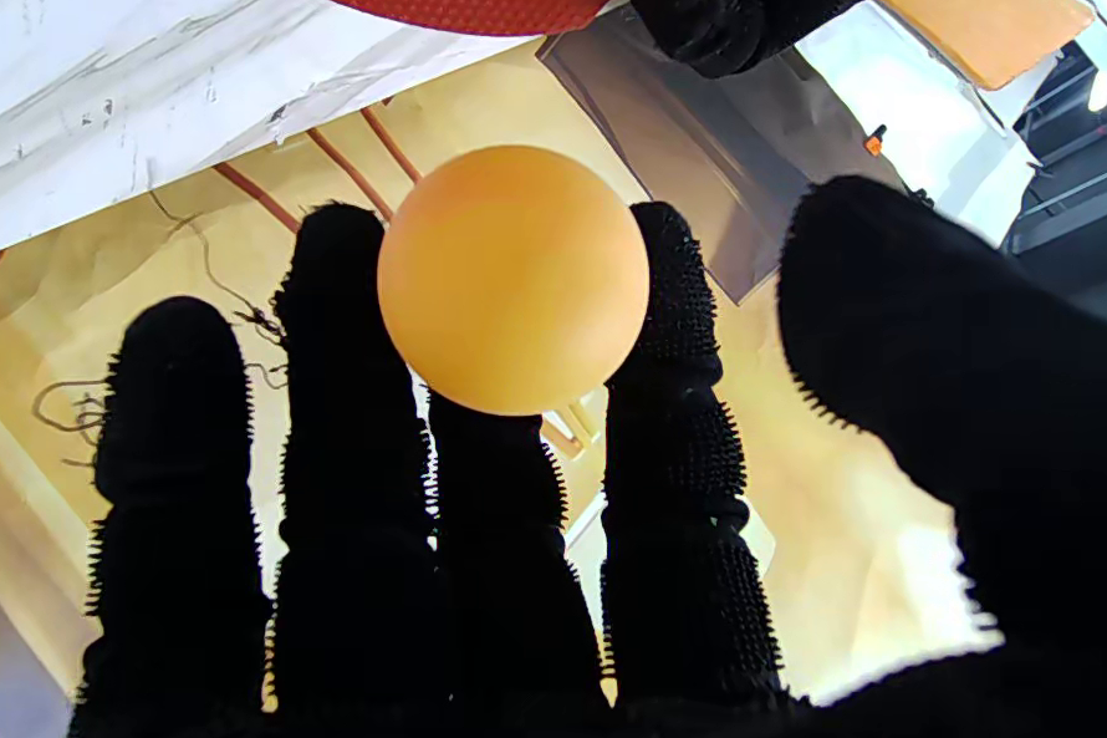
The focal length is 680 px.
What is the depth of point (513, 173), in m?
0.087
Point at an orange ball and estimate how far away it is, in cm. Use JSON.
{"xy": [515, 273], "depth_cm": 8.4}
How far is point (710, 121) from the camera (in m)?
0.931
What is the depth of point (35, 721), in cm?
36.8
